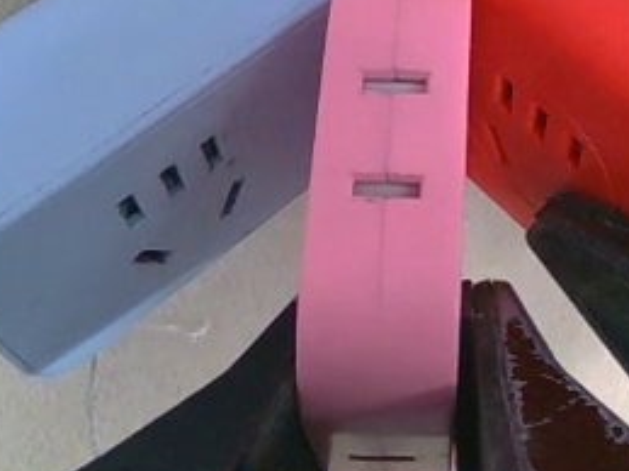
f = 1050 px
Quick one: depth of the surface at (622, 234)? 12.8 centimetres
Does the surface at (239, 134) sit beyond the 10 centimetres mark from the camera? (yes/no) yes
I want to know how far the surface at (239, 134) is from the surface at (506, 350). 4.6 centimetres
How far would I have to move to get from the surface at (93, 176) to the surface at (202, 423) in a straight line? 3.9 centimetres
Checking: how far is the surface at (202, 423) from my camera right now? 9.7 centimetres
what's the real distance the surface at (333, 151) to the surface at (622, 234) 4.1 centimetres
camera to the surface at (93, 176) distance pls 12.5 centimetres
